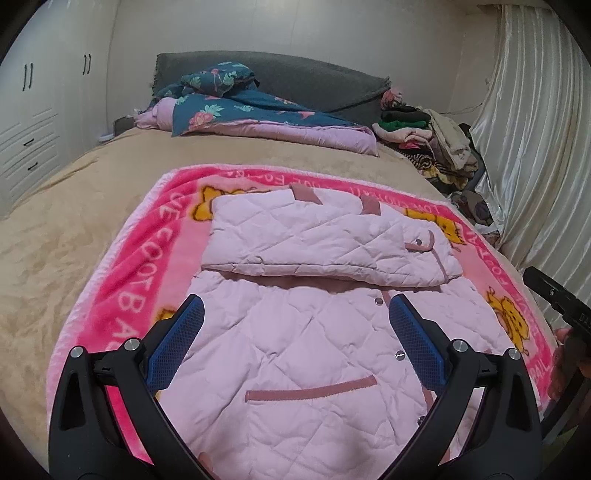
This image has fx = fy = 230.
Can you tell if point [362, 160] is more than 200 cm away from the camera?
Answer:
no
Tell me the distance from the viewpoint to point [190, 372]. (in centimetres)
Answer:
18.3 cm
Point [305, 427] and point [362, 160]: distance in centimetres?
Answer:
117.3 cm
